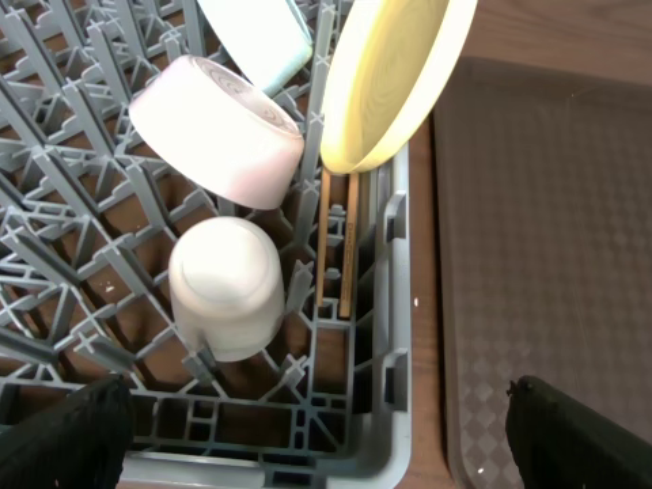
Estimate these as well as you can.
measured fingertip distance to the grey rack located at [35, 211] ... 31 cm
